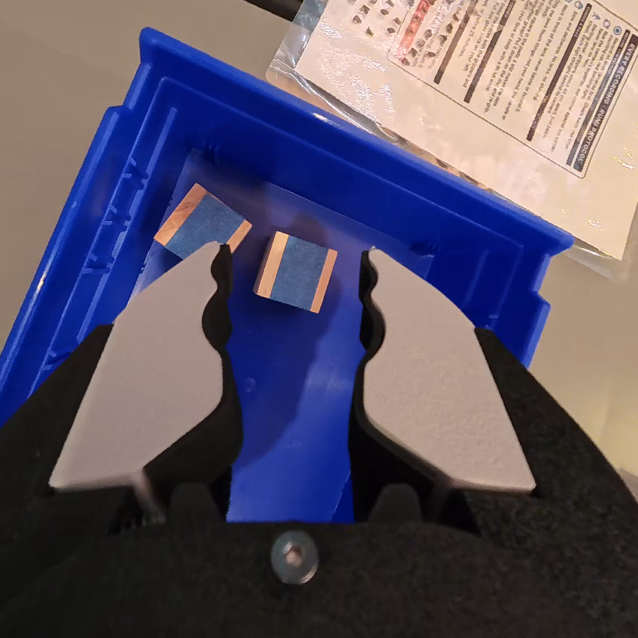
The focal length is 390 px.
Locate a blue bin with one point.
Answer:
[362,163]

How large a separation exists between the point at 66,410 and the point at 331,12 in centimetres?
29.1

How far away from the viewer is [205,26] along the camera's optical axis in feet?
0.764

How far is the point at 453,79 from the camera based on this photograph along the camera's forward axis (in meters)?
0.274

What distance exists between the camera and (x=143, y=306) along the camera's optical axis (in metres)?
0.094

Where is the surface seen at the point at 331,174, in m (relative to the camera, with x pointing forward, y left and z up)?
(0.209, -0.006, 0.081)

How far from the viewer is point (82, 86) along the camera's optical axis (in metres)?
0.222

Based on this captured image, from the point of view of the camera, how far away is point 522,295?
20.7 centimetres

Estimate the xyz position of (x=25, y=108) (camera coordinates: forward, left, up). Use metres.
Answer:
(0.217, 0.178, 0.129)

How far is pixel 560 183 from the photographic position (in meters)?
0.302

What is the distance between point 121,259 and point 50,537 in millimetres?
176

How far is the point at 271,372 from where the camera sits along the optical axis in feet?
0.886

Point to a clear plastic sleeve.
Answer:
[489,56]

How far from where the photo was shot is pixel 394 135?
267 millimetres

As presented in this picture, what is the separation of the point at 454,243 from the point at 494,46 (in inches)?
6.39

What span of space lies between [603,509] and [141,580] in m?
0.064
